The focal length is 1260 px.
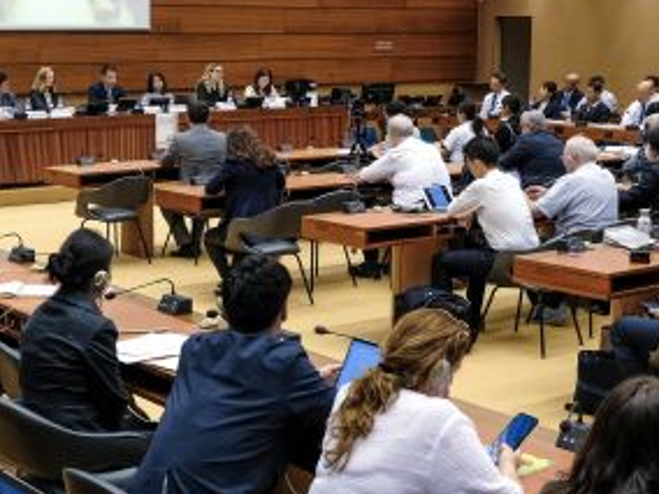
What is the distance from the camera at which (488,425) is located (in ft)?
13.0

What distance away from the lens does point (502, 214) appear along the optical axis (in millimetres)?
7911

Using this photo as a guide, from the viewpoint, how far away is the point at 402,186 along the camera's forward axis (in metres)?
8.66

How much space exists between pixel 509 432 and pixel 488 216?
4.32 meters

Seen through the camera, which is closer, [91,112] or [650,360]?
[650,360]

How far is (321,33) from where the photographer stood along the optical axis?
19304mm

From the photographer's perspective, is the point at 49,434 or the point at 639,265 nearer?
the point at 49,434

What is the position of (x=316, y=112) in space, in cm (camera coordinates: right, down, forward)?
(-18, -174, 1636)

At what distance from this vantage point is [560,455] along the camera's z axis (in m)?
3.69

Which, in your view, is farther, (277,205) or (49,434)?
(277,205)

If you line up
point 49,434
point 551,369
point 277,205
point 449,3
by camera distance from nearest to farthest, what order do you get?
point 49,434, point 551,369, point 277,205, point 449,3

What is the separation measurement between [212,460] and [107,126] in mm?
11437

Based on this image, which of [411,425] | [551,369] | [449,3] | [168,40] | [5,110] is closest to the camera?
[411,425]

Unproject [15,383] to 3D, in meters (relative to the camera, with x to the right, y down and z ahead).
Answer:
(-1.20, 0.52, 4.72)

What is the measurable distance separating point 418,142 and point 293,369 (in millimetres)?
5742

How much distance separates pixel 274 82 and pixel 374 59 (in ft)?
7.30

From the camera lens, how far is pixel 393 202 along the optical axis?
873 centimetres

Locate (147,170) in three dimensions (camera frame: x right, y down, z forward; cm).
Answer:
(-161, -68, 1104)

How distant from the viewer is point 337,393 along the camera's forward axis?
12.1ft

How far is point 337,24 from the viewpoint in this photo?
19.5m

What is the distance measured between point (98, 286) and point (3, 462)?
2.41 ft

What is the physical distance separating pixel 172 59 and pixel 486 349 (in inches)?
423

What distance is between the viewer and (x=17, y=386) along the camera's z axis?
4.69 metres
